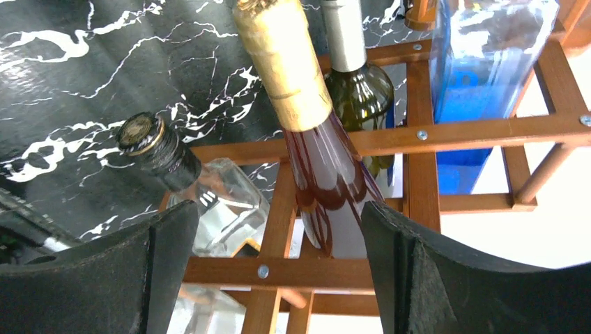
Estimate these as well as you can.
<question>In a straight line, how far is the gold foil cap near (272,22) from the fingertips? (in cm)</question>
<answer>8.2 cm.</answer>
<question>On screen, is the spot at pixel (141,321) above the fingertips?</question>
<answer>No.</answer>
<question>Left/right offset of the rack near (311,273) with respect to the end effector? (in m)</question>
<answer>0.017 m to the right.</answer>
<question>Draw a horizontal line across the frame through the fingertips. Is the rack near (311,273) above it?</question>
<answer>No.</answer>
